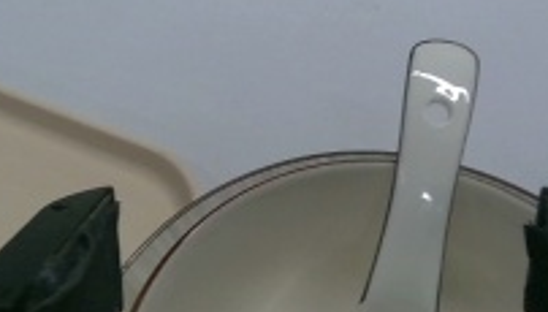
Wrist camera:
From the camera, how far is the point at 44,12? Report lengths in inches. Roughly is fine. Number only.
12
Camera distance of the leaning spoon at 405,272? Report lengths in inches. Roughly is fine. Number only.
6
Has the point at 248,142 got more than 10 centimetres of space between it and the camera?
yes
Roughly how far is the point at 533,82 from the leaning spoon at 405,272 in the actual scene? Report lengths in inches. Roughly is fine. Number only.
7
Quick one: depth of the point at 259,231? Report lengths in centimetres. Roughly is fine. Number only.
15
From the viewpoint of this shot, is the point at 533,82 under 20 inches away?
yes
